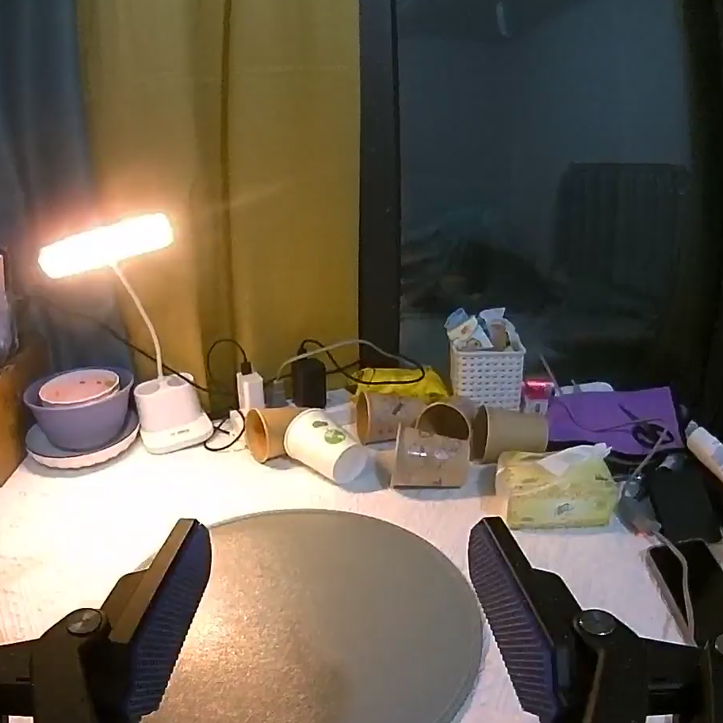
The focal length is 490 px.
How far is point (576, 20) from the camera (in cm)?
65.4
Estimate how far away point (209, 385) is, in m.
0.71
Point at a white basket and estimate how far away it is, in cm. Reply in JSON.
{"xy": [488, 376], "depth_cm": 64.8}
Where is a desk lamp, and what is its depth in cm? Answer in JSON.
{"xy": [171, 418], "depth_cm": 67.0}
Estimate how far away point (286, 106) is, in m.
0.54
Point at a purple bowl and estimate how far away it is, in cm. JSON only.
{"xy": [74, 426], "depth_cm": 57.4}
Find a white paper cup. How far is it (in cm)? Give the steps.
Location: (316, 440)
Edges: (292, 421), (355, 476)
Size in pixels = √((355 − 292)² + (476 − 421)²) = 84 px
Physical size ≈ 10.0 cm
Distance from the camera = focal length × physical size / size in pixels = 490 × 10.0 / 84 = 58.3 cm
